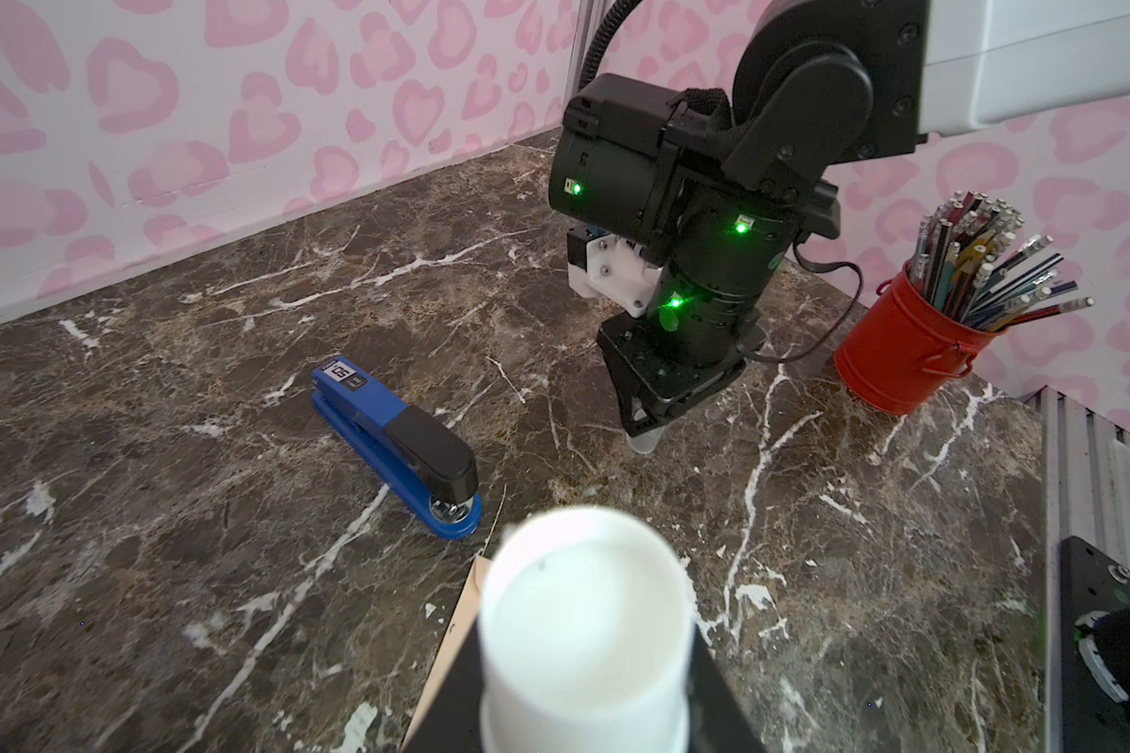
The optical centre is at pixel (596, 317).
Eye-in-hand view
quick one: x, y, z of the red cup from the camera in centimetres? axes x right, y down, z forward.
Answer: (29.8, 2.2, 43.8)
Express the location of the blue stapler relative to the camera as a 3D vector in centimetres, with the axes being x right, y down, z forward.
Answer: (-10.7, 7.0, 29.6)
